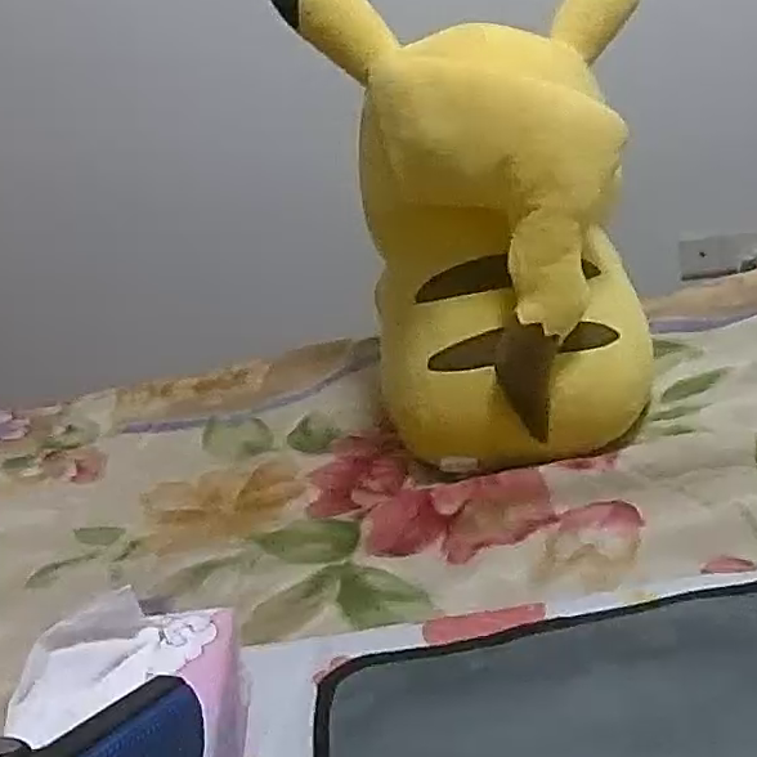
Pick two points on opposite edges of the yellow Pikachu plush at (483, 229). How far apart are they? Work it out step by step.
Real span ≈ 36.5 cm
Opposite edges: (464, 24), (506, 465)
Span in the image = √((506 - 464)² + (465 - 24)²) = 443 px
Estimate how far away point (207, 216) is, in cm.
165.4
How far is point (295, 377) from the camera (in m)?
0.99
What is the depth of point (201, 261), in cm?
168.9
